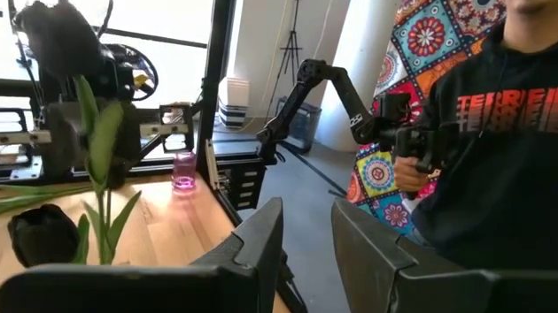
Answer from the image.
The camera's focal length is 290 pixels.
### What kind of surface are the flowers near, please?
A light wooden tabletop

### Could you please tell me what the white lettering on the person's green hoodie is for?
The hoodie is actually black, and its lettering is reddish-orange rather than white.

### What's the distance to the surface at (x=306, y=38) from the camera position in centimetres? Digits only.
360.0

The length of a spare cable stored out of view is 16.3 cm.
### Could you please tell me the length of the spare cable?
16.3 cm

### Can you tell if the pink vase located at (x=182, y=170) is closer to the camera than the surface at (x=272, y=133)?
yes

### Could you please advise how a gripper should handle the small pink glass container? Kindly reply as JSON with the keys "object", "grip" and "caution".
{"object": "small pink glass container", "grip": "close gently around its sides", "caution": "use light force and keep it upright, as it may be fragile"}

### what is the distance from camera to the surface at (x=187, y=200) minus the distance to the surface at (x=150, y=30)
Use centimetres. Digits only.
-237.2

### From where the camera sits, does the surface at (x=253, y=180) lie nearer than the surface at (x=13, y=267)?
no

